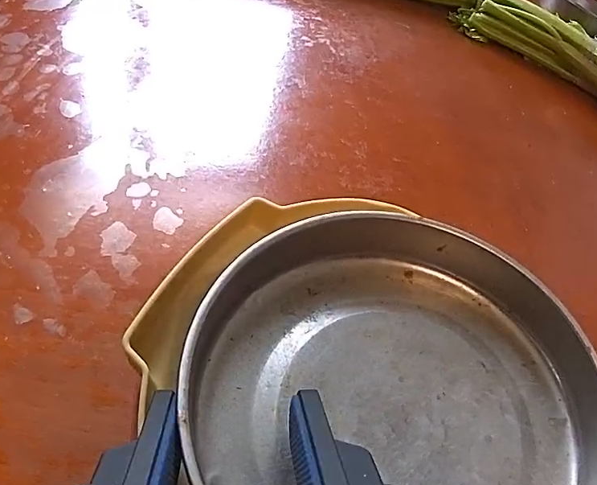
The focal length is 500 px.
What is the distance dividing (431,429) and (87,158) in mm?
194

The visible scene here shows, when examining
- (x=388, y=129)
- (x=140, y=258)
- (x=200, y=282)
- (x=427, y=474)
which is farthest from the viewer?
(x=388, y=129)

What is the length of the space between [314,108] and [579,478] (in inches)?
9.34

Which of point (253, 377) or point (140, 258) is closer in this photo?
point (253, 377)

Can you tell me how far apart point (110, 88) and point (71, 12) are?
119 mm

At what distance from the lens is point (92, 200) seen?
8.17 inches

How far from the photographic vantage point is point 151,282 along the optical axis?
0.189 meters

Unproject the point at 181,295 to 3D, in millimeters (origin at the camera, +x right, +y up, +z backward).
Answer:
(-36, -16, -149)

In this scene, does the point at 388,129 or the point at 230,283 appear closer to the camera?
the point at 230,283

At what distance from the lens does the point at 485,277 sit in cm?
17.2

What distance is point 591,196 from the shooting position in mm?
310

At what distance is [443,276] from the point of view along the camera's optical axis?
0.176 metres

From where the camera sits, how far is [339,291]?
0.164 metres

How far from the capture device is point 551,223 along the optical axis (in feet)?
0.907

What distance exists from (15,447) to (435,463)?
0.447ft

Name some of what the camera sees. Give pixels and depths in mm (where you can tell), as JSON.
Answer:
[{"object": "yellow plate", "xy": [215, 239]}, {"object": "shallow steel plate", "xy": [408, 359], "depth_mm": 155}]

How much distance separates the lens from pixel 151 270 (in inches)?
7.57

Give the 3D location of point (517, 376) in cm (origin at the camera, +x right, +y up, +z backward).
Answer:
(7.8, -4.5, -15.7)
